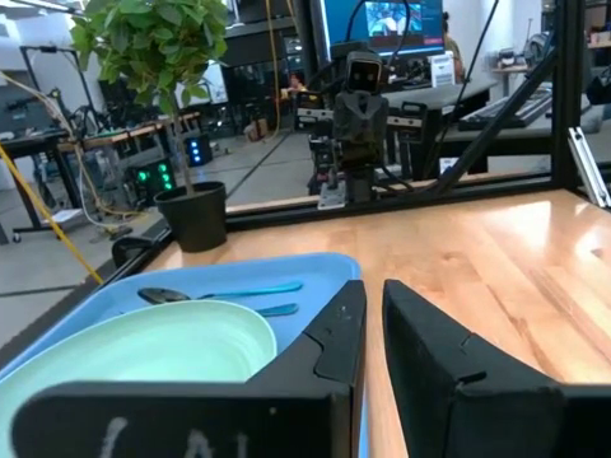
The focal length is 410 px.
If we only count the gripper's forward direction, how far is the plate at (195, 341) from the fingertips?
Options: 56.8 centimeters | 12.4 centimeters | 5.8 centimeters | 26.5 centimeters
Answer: 26.5 centimeters
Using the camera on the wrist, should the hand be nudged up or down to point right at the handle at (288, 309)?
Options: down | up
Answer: down
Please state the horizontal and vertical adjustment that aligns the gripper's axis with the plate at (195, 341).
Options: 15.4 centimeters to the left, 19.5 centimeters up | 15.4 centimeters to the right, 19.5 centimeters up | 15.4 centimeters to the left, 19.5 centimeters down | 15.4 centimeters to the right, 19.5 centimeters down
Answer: 15.4 centimeters to the left, 19.5 centimeters down
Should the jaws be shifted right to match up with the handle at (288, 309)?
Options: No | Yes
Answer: No
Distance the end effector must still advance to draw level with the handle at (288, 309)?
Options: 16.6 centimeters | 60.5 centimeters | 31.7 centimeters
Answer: 31.7 centimeters
